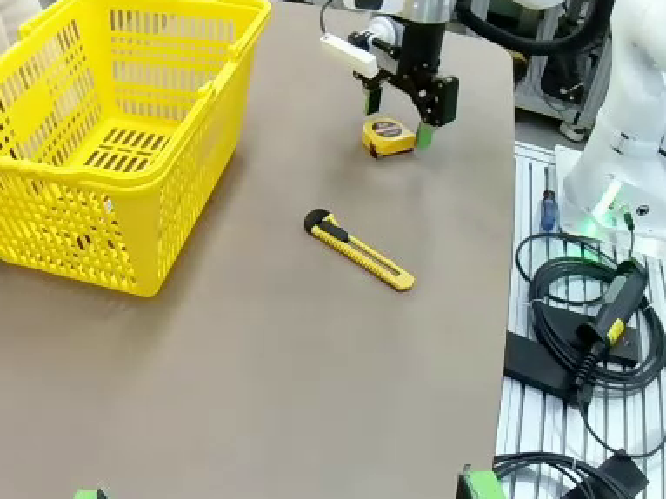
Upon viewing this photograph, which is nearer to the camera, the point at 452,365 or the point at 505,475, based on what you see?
the point at 452,365

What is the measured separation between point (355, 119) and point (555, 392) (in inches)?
17.74

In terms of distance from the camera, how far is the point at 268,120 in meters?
0.842

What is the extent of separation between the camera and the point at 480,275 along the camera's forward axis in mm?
683

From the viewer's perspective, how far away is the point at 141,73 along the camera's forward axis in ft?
2.480

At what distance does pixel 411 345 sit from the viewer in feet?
1.995

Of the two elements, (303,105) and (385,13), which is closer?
(385,13)

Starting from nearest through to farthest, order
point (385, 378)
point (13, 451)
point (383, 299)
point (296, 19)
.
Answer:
point (13, 451), point (385, 378), point (383, 299), point (296, 19)

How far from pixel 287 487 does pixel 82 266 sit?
0.290m

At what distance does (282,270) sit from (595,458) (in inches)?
17.48

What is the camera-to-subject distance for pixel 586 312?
2.806ft

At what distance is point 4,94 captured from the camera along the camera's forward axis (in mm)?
585

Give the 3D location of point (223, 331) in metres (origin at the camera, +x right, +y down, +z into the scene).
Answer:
(-0.105, 0.078, 0.593)

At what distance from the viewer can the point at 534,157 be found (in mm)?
1115

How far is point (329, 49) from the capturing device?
0.676 meters

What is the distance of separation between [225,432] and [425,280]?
272 mm

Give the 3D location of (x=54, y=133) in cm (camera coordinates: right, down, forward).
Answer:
(-32.5, -14.3, 68.6)

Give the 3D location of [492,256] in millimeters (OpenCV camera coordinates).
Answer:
(184, 6, 707)

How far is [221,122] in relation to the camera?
0.639 m

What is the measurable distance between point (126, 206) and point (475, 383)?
1.173 feet

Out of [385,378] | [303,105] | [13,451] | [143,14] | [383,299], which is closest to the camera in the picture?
[13,451]

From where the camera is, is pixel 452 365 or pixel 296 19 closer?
pixel 452 365

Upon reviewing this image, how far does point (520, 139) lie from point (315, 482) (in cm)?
224.1
